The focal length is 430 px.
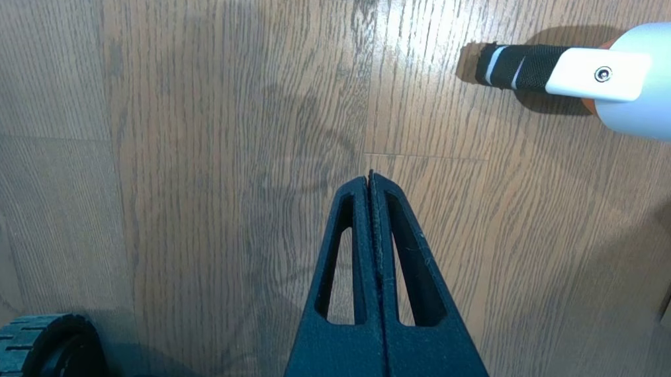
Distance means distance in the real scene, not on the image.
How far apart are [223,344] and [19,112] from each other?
327 millimetres

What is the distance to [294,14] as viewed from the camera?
15.27 inches

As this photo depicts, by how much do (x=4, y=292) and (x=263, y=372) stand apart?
31.6 centimetres

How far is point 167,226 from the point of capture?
45.2 cm

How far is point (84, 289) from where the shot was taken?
1.565 ft

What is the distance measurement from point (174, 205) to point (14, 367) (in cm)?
20.5

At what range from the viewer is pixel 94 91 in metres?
0.408

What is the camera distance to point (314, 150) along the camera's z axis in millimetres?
426

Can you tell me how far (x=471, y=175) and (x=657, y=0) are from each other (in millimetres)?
225

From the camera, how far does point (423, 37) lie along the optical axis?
0.394m

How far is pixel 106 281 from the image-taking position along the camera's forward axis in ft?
1.552

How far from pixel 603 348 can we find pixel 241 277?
17.72 inches

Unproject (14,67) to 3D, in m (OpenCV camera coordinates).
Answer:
(-0.306, -0.116, 0.401)

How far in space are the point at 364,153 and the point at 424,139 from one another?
0.060 m

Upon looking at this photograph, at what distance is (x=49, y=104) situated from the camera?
412 millimetres

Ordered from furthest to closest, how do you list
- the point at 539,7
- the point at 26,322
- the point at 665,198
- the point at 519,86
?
the point at 665,198 → the point at 26,322 → the point at 539,7 → the point at 519,86

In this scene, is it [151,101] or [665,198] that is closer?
[151,101]

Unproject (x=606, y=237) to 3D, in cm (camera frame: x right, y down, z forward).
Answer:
(29.8, 5.4, 46.5)

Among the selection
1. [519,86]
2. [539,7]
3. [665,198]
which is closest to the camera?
[519,86]

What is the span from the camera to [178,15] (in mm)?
388

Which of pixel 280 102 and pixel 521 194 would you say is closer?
pixel 280 102

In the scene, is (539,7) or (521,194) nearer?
(539,7)

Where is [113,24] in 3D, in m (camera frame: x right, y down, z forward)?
(-0.204, -0.150, 0.390)
